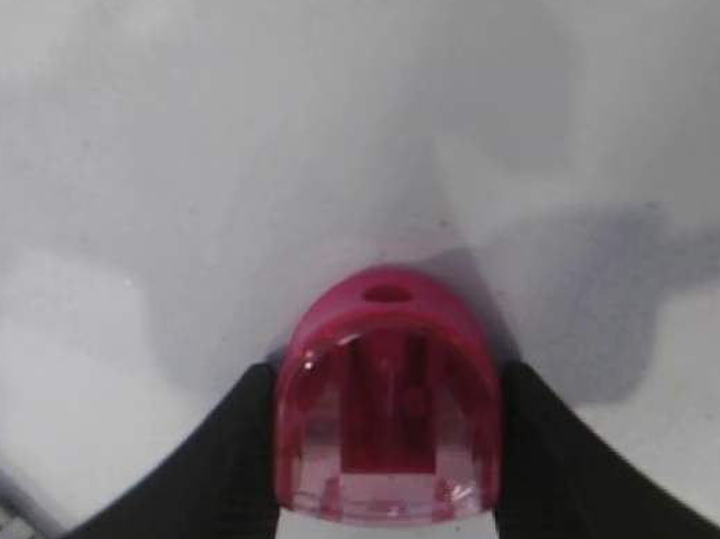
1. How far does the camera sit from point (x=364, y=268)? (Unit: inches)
4.4 in or so.
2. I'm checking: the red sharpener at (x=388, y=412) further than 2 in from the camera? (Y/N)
Y
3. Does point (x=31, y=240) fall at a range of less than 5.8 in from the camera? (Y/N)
Y
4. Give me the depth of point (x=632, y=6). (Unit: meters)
About 0.095 m from the camera.
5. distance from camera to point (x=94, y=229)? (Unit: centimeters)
Close to 11.5 cm.
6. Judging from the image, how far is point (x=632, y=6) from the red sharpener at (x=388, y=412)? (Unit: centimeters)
About 7.0 cm apart.
